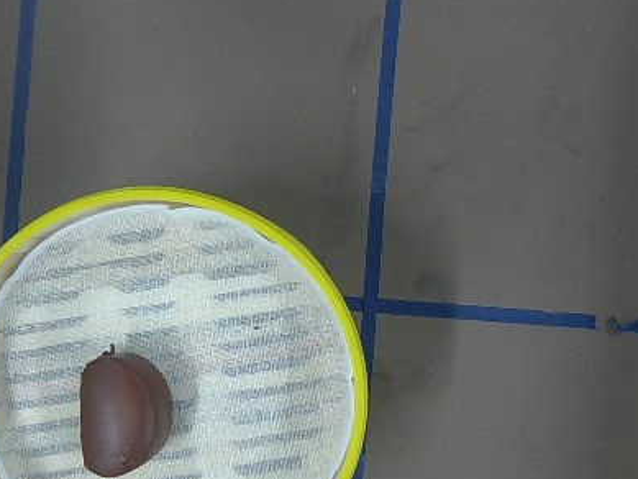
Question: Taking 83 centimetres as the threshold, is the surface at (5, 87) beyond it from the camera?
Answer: no

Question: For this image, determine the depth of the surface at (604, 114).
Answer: 51.7 centimetres

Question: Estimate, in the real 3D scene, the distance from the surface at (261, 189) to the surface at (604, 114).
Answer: 23.8 centimetres

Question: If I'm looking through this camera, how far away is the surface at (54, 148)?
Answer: 51.5 centimetres

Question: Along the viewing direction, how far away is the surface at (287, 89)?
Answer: 51.7 centimetres

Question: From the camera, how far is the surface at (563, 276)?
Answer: 51.4 centimetres

